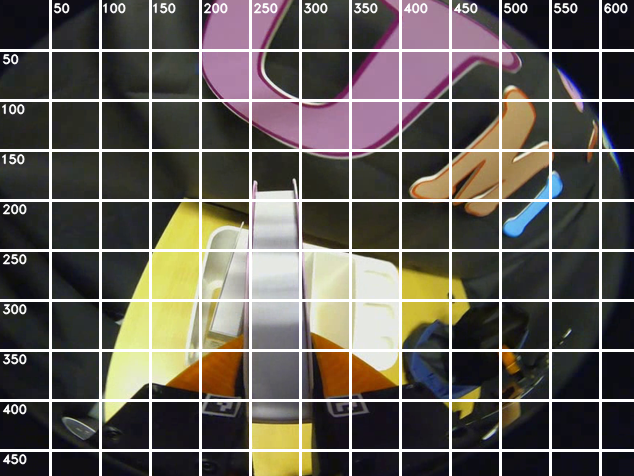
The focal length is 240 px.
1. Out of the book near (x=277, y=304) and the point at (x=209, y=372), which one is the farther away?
The book near (x=277, y=304)
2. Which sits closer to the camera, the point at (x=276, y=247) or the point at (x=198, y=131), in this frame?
The point at (x=276, y=247)
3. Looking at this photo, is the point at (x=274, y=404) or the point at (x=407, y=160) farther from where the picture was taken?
The point at (x=407, y=160)
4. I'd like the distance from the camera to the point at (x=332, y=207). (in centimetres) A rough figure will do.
About 29 centimetres
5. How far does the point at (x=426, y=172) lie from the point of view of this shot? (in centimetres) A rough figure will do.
About 24 centimetres
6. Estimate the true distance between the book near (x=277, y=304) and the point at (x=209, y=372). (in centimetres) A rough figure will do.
About 5 centimetres
